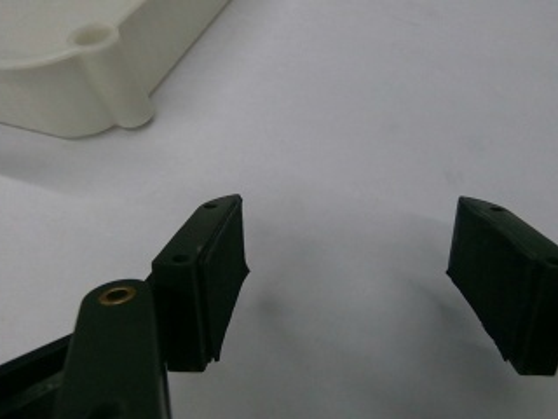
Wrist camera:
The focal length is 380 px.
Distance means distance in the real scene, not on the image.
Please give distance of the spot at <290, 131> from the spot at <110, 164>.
7.0cm
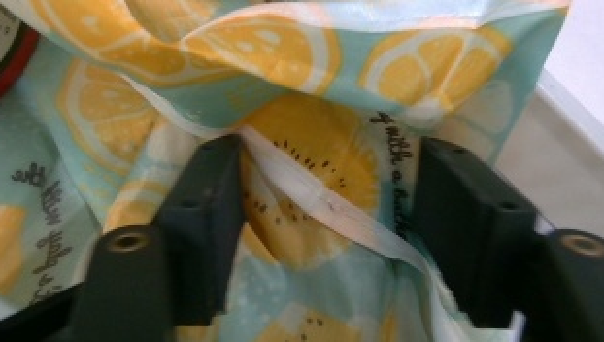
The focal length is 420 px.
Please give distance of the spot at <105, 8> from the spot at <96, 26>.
0.4cm
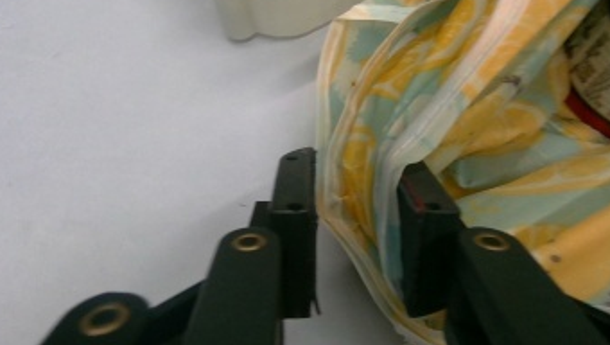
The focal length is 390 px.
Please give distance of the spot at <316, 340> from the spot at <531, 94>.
11.1cm
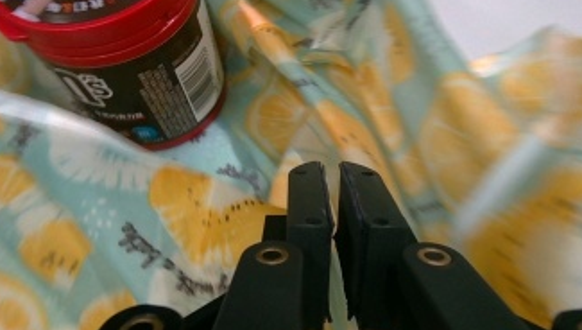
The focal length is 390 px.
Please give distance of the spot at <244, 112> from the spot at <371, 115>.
5.8cm
